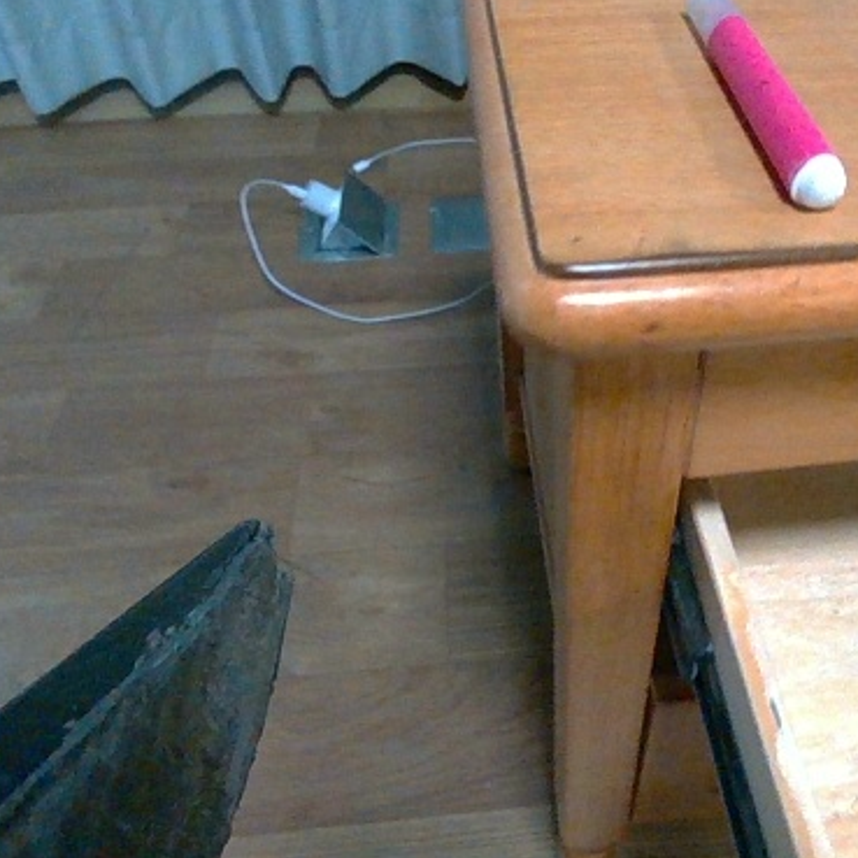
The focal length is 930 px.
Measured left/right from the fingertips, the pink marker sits 52 mm right.
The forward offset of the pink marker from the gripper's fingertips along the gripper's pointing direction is 209 mm.
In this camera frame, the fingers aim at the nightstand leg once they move down.
